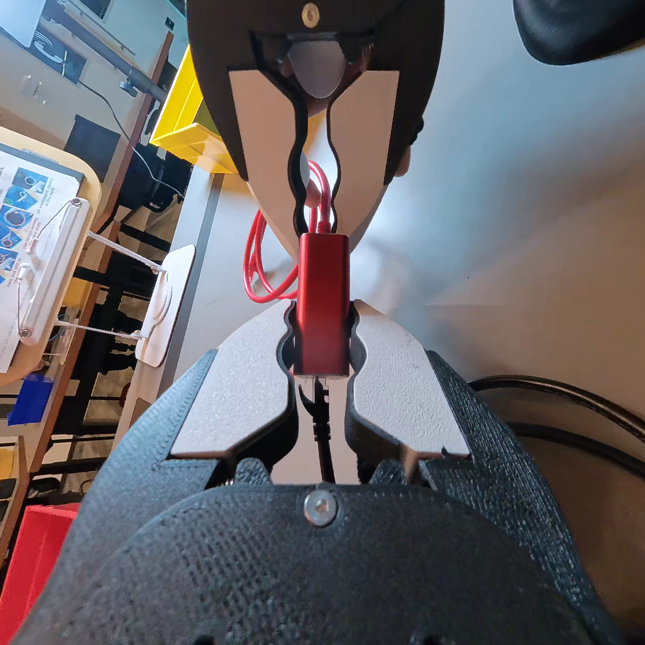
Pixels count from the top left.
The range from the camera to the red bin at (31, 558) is 13.3 in.
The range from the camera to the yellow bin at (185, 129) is 12.4 in.
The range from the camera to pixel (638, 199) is 4.9 in.
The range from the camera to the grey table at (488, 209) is 6.6 in.
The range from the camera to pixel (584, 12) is 5.6 in.
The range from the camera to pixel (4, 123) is 125.9 in.
